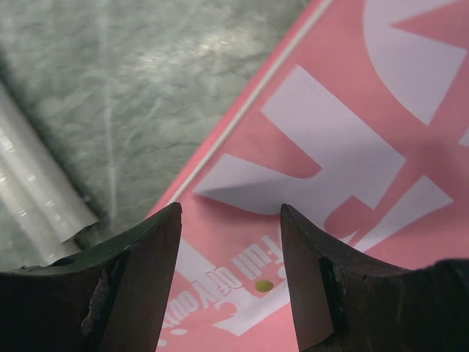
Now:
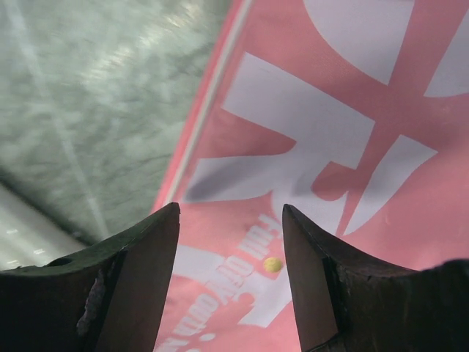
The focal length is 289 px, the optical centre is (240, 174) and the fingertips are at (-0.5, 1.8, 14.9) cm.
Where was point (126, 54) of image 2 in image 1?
[187, 44]
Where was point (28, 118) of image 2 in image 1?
[82, 79]
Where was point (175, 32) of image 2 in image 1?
[236, 36]
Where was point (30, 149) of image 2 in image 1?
[72, 108]
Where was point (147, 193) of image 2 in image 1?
[166, 175]
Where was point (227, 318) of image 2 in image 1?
[204, 320]
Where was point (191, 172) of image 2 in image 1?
[212, 165]
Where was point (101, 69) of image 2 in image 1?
[161, 52]
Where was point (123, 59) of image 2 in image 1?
[183, 47]
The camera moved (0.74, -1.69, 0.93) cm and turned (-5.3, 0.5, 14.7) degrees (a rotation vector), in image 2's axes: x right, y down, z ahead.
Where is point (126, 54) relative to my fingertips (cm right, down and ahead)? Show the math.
In image 1: (187, 44)
Lens distortion: small
With the camera's turn undone = (187, 44) rotated by (5.3, -0.5, -14.7) degrees = (146, 30)
Shift in y = 30 - 54 = -24 px
Pixels from centre = 30 - 174 = -144 px
Depth = (focal length × move down - pixels from centre × move ahead) / shift = (289 × (-1.69) - (-144) × 0.93) / (-24) = (-488.41 - (-133.92)) / (-24) = -354.49 / (-24) = 14.8 cm
Right of the camera = (x - centre x) × depth / focal length = (126 - 240) × 14.8 / 289 = -5.8 cm
Down from the camera = (y - centre y) × depth / focal length = (54 - 174) × 14.8 / 289 = -6.1 cm
Offset = (right, down, depth) - fingertips = (-5.8, -6.1, 14.8) - (-0.5, 1.8, 14.9) = (-5.3, -7.9, -0.1) cm
Between the fingers? no
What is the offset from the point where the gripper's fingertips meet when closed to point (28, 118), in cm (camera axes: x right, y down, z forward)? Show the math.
In image 1: (82, 79)
Lens distortion: small
With the camera's turn undone = (82, 79) rotated by (5.3, -0.5, -14.7) degrees = (51, 94)
Shift in y = 94 - 118 = -24 px
Pixels from centre = 94 - 174 = -80 px
Depth = (focal length × move down - pixels from centre × move ahead) / shift = (289 × (-1.69) - (-80) × 0.93) / (-24) = (-488.41 - (-74.4)) / (-24) = -414.01 / (-24) = 17.3 cm
Right of the camera ≈ -12.9 cm
Down from the camera ≈ -3.4 cm
Offset = (right, down, depth) - fingertips = (-12.9, -3.4, 17.3) - (-0.5, 1.8, 14.9) = (-12.4, -5.2, 2.4) cm
Between the fingers? no
